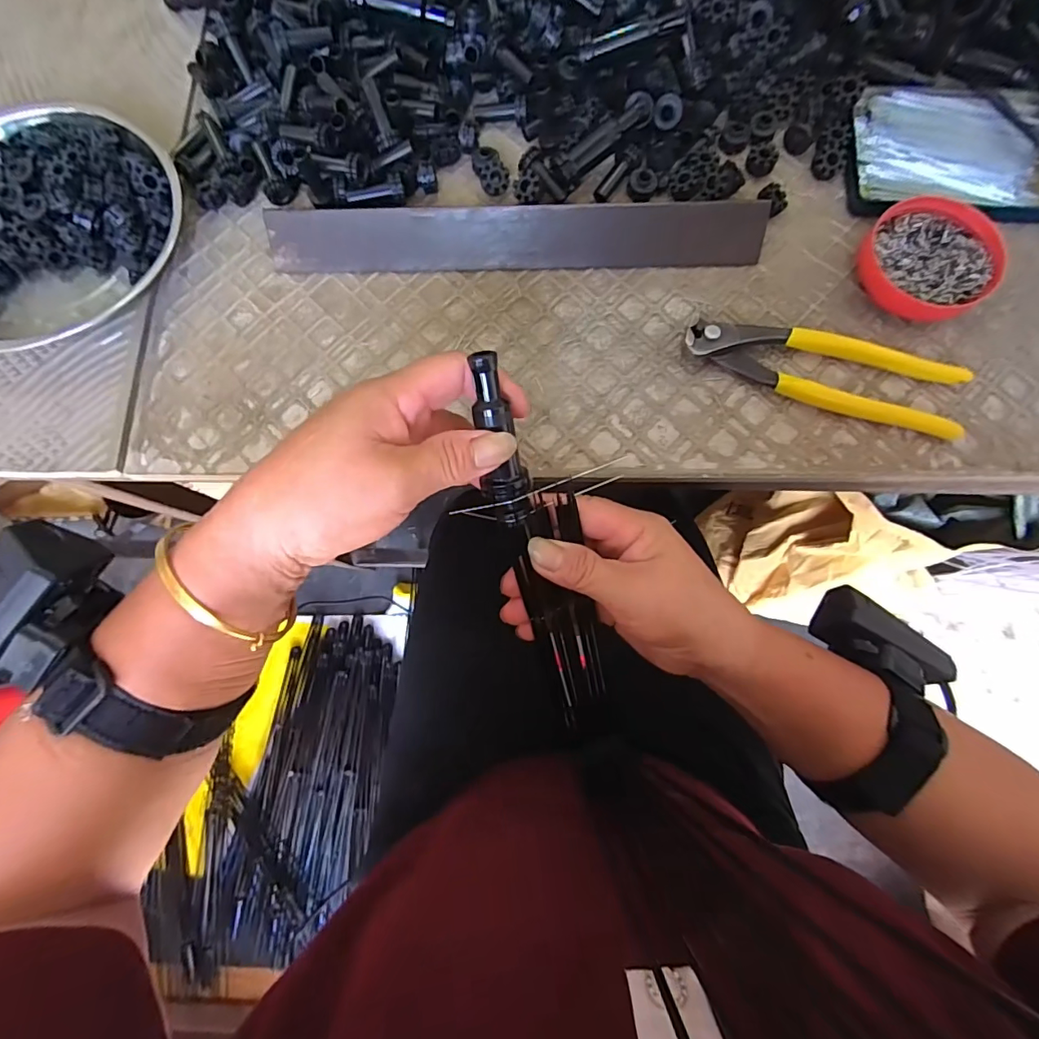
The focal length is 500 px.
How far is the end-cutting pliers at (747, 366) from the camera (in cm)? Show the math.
Opposite edges: (692, 356), (959, 424)
True size parallel to the image plane ≈ 16.7 cm
Size in the image = √((959 - 692)² + (424 - 356)²) = 276 px
Distance = focal length × true size / size in the image = 500 × 16.7 / 276 = 30.3 cm
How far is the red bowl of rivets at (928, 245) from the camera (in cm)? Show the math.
Opposite edges: (855, 259), (1007, 259)
True size parallel to the image plane ≈ 9.5 cm
Size in the image = 1007 - 855 = 152 px
Distance = focal length × true size / size in the image = 500 × 9.5 / 152 = 31.2 cm
